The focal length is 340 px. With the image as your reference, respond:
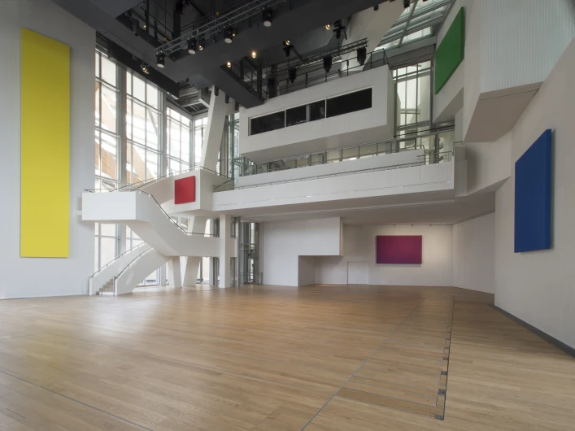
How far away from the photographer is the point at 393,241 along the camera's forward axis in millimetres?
19008

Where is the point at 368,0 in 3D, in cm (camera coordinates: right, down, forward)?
(245, -649, 1032)

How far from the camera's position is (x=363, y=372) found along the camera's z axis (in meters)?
4.22

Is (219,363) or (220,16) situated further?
(220,16)

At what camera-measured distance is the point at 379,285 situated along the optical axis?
18944 mm

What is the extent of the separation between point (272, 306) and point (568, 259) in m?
7.30

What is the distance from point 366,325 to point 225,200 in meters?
9.92

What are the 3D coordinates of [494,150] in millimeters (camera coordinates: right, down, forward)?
(5866, -1829, 9680)

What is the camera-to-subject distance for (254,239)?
19.5 meters

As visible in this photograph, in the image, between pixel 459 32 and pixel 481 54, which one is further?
pixel 459 32

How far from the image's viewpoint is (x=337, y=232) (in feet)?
55.2

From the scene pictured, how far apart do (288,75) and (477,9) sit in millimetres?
11114

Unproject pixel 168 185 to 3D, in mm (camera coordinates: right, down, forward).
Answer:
(-5739, -1434, 16508)

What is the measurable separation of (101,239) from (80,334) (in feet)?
39.3

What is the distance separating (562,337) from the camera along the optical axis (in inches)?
224

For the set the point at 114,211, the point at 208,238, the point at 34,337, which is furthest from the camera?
the point at 208,238

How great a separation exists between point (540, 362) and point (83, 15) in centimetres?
1472

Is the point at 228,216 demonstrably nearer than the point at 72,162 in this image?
No

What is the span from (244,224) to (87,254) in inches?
316

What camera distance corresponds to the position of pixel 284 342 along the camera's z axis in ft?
18.8

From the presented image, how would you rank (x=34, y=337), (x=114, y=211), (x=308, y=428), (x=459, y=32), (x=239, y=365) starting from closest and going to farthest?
(x=308, y=428) < (x=239, y=365) < (x=34, y=337) < (x=459, y=32) < (x=114, y=211)

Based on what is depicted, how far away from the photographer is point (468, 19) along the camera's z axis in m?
9.26

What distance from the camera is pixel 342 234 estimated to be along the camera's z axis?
706 inches
